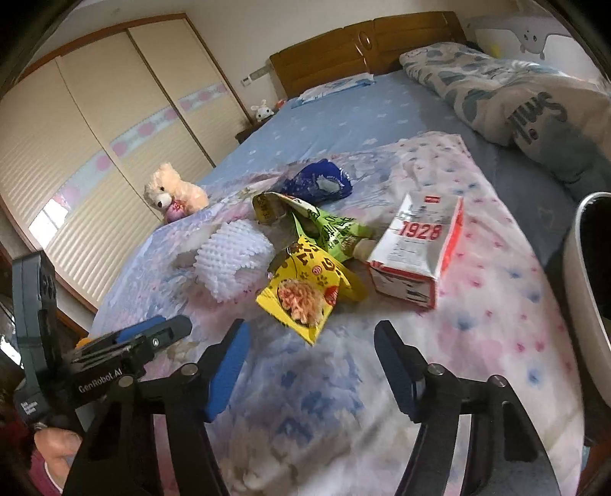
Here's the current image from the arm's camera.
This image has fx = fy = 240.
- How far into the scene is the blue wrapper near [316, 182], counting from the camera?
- 244 mm
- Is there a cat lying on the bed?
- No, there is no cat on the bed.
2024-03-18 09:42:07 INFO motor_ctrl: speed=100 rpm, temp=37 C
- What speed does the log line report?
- The log line reports a speed of 100 rpm.
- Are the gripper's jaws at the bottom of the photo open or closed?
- The gripper's jaws are open.
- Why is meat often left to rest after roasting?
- Resting lets the juices settle back into the meat so it stays moist when cut.
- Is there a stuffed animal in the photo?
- Yes, there is.
